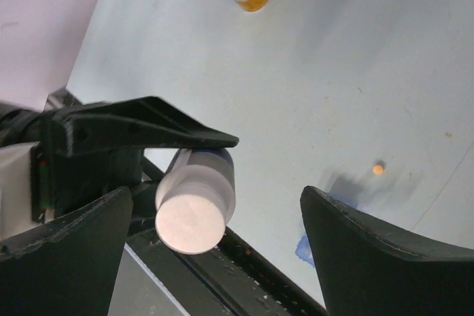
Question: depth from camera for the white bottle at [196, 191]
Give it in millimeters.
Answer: Its depth is about 158 millimeters.

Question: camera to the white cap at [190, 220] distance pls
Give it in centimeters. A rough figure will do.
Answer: Somewhere near 16 centimeters.

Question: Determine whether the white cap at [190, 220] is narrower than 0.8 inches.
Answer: no

